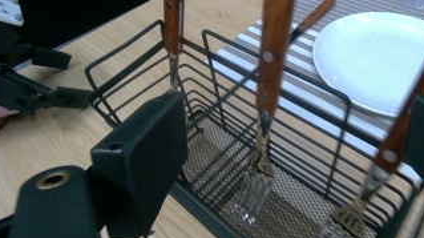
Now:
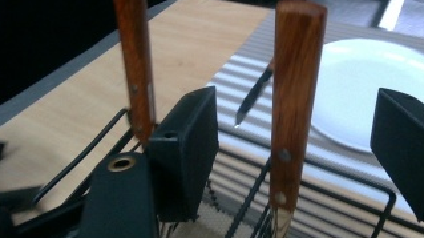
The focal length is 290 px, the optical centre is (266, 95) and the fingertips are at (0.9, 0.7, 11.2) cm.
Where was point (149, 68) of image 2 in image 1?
out of view
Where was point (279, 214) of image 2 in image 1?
[262, 114]
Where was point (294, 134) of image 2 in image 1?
[276, 38]
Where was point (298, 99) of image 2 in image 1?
[279, 5]
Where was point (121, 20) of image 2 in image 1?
out of view
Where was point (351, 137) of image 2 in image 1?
[364, 100]
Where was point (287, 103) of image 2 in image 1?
[272, 8]
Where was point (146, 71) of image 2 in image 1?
out of view
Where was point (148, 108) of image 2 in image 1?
[177, 23]
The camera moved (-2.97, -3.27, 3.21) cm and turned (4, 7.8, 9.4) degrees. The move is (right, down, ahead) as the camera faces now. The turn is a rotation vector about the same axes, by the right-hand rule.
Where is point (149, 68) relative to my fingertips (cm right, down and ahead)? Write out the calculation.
In image 1: out of view, so can't triangulate
Depth by eye ≈ 16.2 cm
Right of the camera = (x − centre x) × depth ÷ focal length = (149 − 266) × 16.2 ÷ 290 = -6.5 cm
Down from the camera = (y − centre y) × depth ÷ focal length = (68 − 95) × 16.2 ÷ 290 = -1.5 cm
Offset = (right, down, depth) − fingertips = (-6.5, -1.5, 16.2) − (0.9, 0.7, 11.2) = (-7.4, -2.2, 5.0) cm
Between the fingers? no
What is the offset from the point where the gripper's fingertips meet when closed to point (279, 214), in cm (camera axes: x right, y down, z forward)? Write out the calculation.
In image 1: (262, 114)
Lens distortion: small
With the camera's turn undone = (262, 114) rotated by (-4, -7.8, -9.4) degrees = (227, 138)
Disparity in y = 138 − 214 = -76 px
Pixels from centre = 138 − 95 = 43 px
Depth = (focal length × move down − pixels from centre × move ahead) ÷ disparity = (290 × (-3.27) − 43 × 3.21) ÷ (-76) = (-948.3 − 138.03) ÷ (-76) = -1086.33 ÷ (-76) = 14.3 cm
Right of the camera = (x − centre x) × depth ÷ focal length = (279 − 266) × 14.3 ÷ 290 = 0.6 cm
Down from the camera = (y − centre y) × depth ÷ focal length = (214 − 95) × 14.3 ÷ 290 = 5.9 cm
Offset = (right, down, depth) − fingertips = (0.6, 5.9, 14.3) − (0.9, 0.7, 11.2) = (-0.3, 5.2, 3.1) cm
Between the fingers? no
